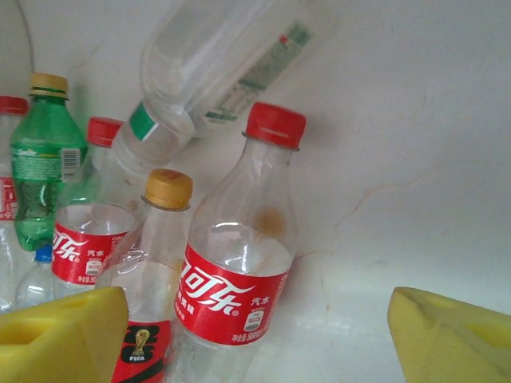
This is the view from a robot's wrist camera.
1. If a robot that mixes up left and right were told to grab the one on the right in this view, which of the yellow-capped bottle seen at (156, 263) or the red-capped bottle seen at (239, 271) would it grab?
the yellow-capped bottle
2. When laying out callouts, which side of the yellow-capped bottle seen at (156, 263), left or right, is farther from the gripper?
left
